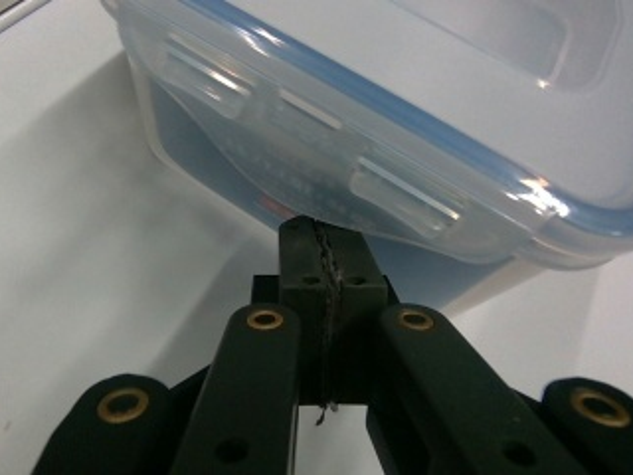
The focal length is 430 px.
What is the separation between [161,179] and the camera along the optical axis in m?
0.132

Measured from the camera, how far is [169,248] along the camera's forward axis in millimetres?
123

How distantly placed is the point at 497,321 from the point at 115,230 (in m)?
0.118

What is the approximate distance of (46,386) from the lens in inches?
3.93

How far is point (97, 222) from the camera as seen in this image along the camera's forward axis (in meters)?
0.121

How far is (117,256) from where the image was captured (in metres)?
0.118

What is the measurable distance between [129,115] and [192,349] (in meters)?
0.083

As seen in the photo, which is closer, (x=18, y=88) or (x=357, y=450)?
(x=357, y=450)

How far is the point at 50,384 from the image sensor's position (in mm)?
100

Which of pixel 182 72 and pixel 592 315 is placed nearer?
pixel 182 72

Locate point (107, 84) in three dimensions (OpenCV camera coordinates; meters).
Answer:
(-0.074, -0.054, 0.144)

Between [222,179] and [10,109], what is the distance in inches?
3.02

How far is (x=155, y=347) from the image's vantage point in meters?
0.110

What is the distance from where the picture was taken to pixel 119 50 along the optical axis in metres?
0.152

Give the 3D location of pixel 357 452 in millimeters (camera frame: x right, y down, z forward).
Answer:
(10, 54, 109)

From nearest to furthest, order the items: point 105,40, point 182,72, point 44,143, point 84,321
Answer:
point 182,72
point 84,321
point 44,143
point 105,40
